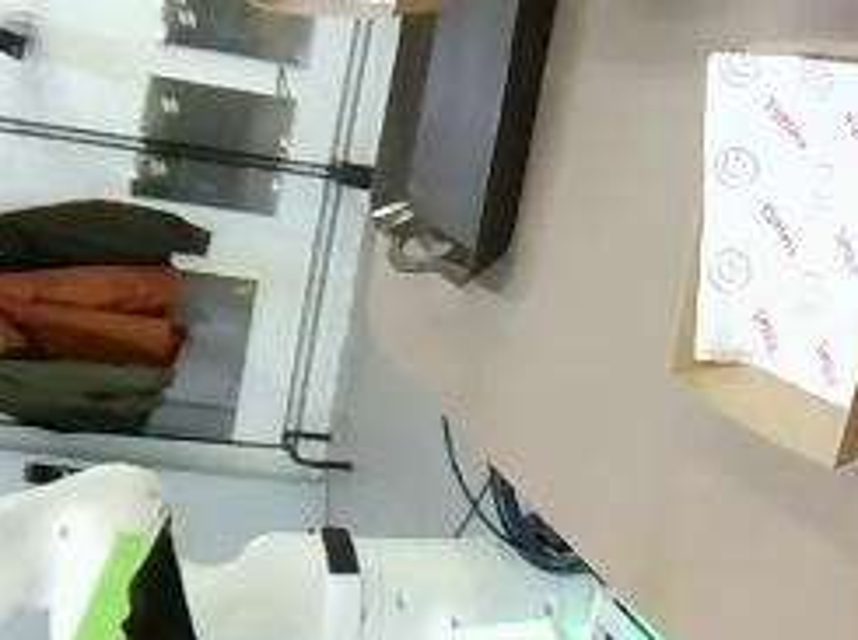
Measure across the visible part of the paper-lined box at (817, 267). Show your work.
Actual size ~ 15.3 cm
Edge pixels: (795, 453), (844, 50)
Size in the image = sqrt((844 - 795)**2 + (453 - 50)**2) = 406 px
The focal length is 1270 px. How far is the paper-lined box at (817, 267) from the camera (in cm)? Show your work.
Distance = focal length * actual size / size in the image = 1270 * 15.3 / 406 = 47.9 cm
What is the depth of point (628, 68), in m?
0.688
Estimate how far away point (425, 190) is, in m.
0.987
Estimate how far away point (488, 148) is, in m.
0.870
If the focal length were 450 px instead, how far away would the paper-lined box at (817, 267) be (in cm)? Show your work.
Distance = focal length * actual size / size in the image = 450 * 15.3 / 406 = 17.0 cm
